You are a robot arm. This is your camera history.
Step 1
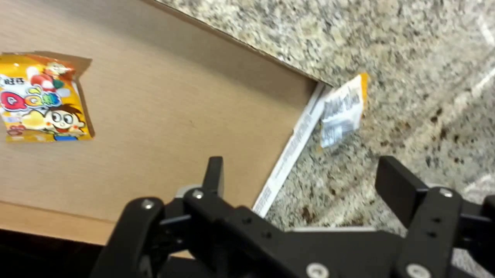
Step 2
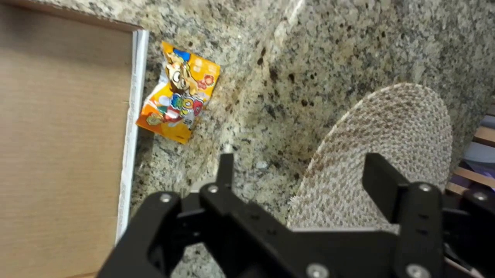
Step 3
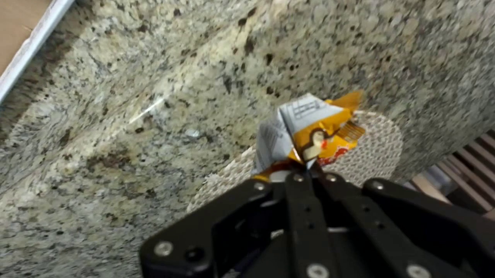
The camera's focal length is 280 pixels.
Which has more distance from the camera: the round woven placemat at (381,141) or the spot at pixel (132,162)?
the round woven placemat at (381,141)

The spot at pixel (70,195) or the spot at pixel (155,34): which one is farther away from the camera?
the spot at pixel (155,34)

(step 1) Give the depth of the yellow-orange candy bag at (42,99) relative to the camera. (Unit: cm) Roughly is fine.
32cm

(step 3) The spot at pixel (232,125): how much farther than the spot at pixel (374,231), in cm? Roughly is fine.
20cm

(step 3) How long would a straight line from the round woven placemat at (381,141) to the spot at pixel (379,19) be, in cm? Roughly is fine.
20cm

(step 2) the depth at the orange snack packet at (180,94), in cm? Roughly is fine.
33cm

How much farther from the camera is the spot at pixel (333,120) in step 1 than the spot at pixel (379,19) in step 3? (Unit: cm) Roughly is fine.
13cm

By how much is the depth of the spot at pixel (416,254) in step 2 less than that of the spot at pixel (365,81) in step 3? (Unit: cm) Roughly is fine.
24cm

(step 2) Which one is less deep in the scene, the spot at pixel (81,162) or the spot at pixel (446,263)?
the spot at pixel (446,263)

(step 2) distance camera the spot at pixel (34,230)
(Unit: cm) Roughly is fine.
33cm

